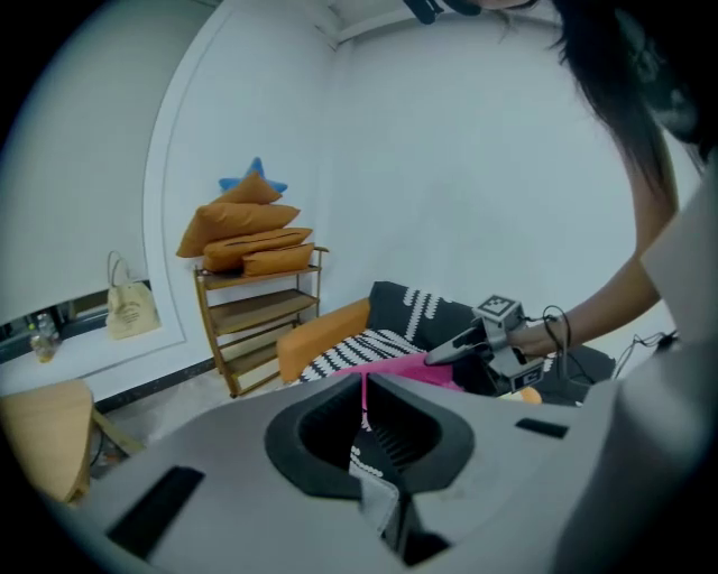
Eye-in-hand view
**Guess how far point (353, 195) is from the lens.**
Approximately 1013 mm.

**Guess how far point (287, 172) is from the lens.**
Approximately 896 mm.

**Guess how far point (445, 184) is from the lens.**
Approximately 732 mm.

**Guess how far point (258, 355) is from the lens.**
Approximately 978 mm.

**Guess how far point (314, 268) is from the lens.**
Approximately 1007 mm.

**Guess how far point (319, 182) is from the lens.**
Approximately 1094 mm.

